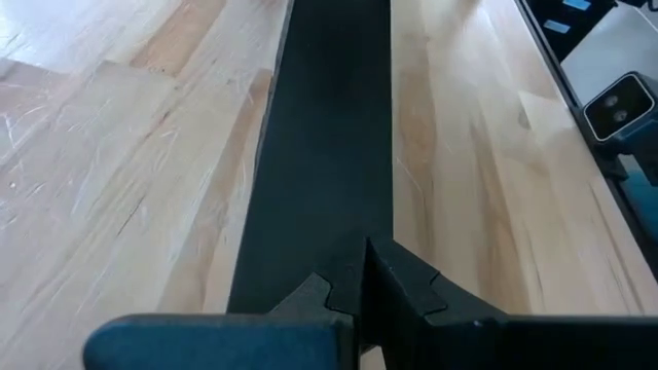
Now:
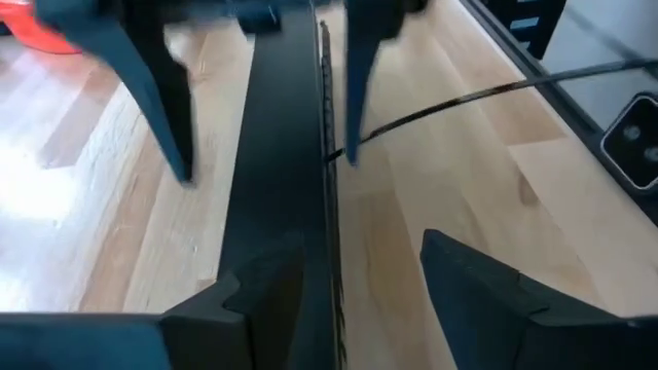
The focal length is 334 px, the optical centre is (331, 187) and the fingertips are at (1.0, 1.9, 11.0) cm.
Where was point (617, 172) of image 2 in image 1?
[588, 128]
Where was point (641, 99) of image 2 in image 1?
[627, 76]
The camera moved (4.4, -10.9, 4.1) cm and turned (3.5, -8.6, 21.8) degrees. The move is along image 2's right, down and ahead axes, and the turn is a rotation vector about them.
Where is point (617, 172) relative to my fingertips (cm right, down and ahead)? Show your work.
Same point in image 1: (588, 128)
Lens distortion: small
With the camera's turn undone = (588, 128) rotated by (-3.5, 8.6, -21.8) degrees = (628, 31)
Parallax in y = 31 - 172 = -141 px
Pixels from centre = 31 - 187 = -156 px
Depth = (focal length · move down - pixels from centre · move ahead) / parallax = (334 · (-10.9) - (-156) · 4.1) / (-141) = (-3640.6 - (-639.6)) / (-141) = -3001 / (-141) = 21.3 cm
Right of the camera ≈ 18.5 cm
Down from the camera ≈ -1.0 cm
From the fingertips = (right, down, depth) - fingertips = (18.5, -1.0, 21.3) - (1.0, 1.9, 11.0) = (17.5, -2.9, 10.3) cm
Between the fingers? no
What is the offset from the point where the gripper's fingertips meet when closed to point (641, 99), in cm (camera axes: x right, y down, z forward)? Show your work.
Same point in image 1: (627, 76)
Lens distortion: small
With the camera's turn undone = (627, 76) rotated by (-3.5, 8.6, -21.8) degrees = (647, -40)
Parallax in y = -40 - 99 = -139 px
Pixels from centre = -40 - 187 = -227 px
Depth = (focal length · move down - pixels from centre · move ahead) / parallax = (334 · (-10.9) - (-227) · 4.1) / (-139) = (-3640.6 - (-930.7)) / (-139) = -2709.9 / (-139) = 19.5 cm
Right of the camera ≈ 18.3 cm
Down from the camera ≈ -5.2 cm
From the fingertips = (right, down, depth) - fingertips = (18.3, -5.2, 19.5) - (1.0, 1.9, 11.0) = (17.3, -7.1, 8.5) cm
Between the fingers? no
